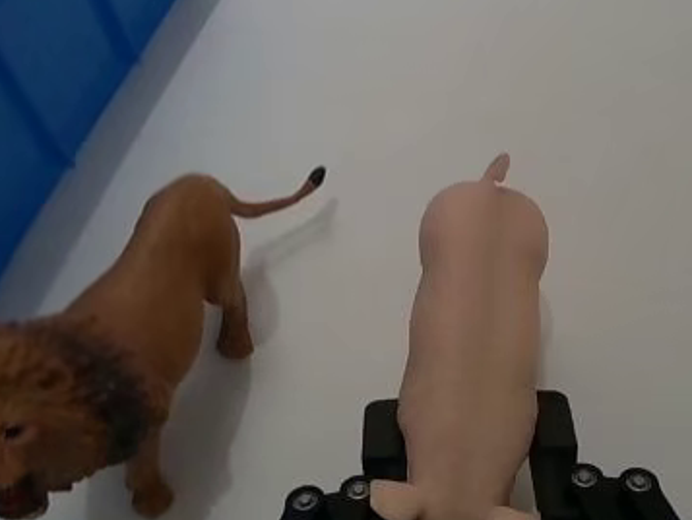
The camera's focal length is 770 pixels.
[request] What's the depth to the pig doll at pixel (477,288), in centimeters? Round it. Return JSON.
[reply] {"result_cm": 15}
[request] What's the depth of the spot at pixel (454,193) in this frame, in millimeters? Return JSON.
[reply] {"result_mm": 172}
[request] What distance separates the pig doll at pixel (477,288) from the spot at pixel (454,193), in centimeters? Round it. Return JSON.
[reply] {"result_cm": 3}
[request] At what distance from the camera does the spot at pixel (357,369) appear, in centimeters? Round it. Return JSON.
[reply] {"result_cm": 20}
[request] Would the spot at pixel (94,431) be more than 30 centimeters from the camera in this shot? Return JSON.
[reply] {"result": false}
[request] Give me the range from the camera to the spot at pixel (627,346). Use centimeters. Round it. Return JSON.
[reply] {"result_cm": 20}
